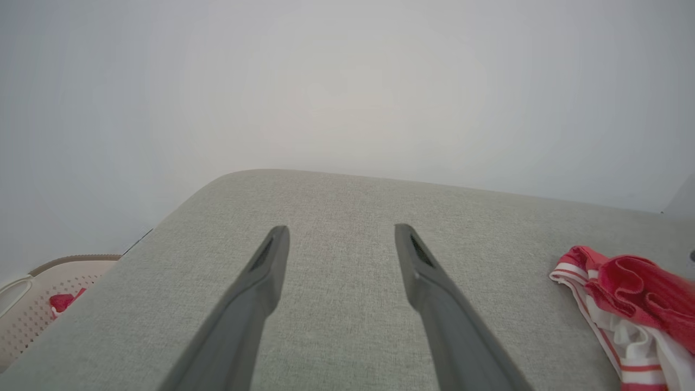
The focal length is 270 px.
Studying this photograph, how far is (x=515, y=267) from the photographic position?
273 millimetres

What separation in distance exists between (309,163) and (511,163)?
0.454 meters

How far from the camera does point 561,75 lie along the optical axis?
491mm

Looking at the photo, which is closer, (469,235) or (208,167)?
(469,235)

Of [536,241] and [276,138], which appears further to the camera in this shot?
[276,138]

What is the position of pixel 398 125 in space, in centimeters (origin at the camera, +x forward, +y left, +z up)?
(56.8, -11.3, 13.4)

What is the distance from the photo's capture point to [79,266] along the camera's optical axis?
0.571 meters

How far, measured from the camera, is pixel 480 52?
0.482 meters

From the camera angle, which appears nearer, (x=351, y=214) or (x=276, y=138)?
(x=351, y=214)

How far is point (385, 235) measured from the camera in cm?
31.4

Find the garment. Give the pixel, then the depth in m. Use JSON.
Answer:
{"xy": [635, 288], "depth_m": 0.195}

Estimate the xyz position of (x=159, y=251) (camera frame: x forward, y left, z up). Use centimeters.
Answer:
(29.5, 20.7, -7.1)

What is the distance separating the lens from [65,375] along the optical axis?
0.182 metres

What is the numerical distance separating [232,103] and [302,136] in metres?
0.164

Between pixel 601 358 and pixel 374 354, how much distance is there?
0.178 meters

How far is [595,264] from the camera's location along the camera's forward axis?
22.8cm

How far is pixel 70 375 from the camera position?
182 millimetres

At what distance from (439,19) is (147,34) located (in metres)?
0.562
